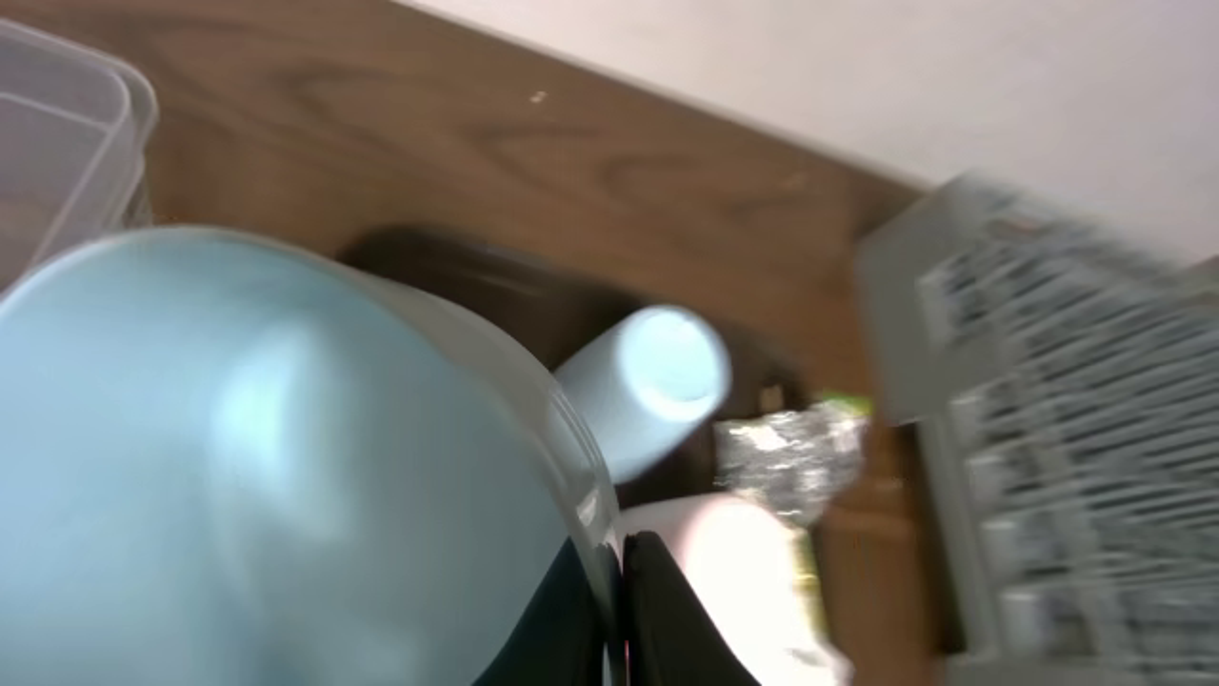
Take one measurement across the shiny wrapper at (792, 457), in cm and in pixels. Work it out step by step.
Actual span ≈ 6.5 cm
Opposite edges: (790, 412), (795, 522)
Span in the image = √((795 - 790)² + (522 - 412)²) = 110 px
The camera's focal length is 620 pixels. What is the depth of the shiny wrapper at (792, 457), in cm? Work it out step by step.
Distance from the camera = focal length · actual span / span in the image = 620 · 6.5 / 110 = 36.6 cm
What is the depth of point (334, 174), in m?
0.349
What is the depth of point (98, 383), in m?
0.106
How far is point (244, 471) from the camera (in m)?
0.123
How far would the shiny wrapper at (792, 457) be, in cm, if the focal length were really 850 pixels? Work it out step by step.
Distance from the camera = focal length · actual span / span in the image = 850 · 6.5 / 110 = 50.2 cm
